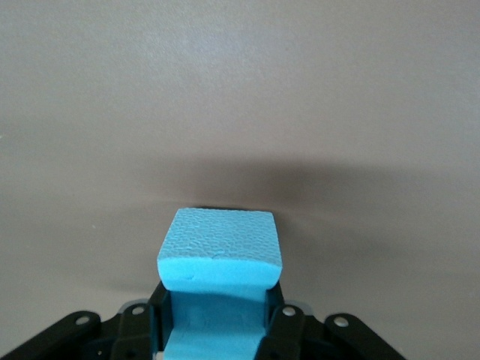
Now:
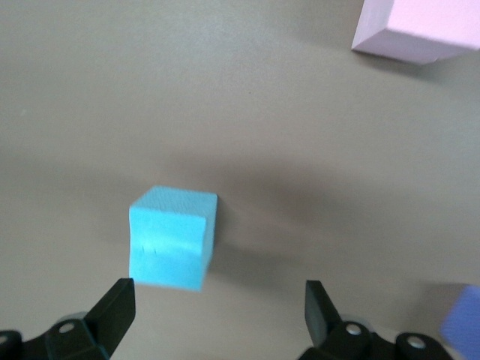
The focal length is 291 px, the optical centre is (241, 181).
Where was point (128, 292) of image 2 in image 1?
on the gripper
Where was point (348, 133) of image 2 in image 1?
[430, 78]
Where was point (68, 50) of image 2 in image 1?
[42, 49]
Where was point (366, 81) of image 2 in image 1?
out of view
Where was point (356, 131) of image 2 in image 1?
[442, 73]
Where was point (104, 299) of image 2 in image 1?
on the gripper
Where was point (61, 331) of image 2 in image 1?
on the gripper
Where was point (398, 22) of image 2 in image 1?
out of view
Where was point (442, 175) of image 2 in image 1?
out of view
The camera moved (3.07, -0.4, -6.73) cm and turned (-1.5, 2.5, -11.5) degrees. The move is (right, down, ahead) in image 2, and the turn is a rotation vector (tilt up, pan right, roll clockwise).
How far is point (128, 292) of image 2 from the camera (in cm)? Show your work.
Same point in image 1: it moves with the camera, so can't triangulate
Depth ≈ 14.3 cm
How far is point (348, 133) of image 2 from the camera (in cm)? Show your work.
Same point in image 1: (430, 78)
Lens distortion: small
With the camera's turn undone = (430, 78) rotated by (1.5, -2.5, 11.5) degrees = (431, 110)
Shift in x = 431 - 348 = 83 px
Pixels from centre = 431 - 241 = 190 px
Depth = (focal length * move right - pixels from centre * move ahead) / shift = (291 * 3.07 - 190 * (-6.73)) / 83 = (893.37 - (-1278.7)) / 83 = 2172.07 / 83 = 26.2 cm
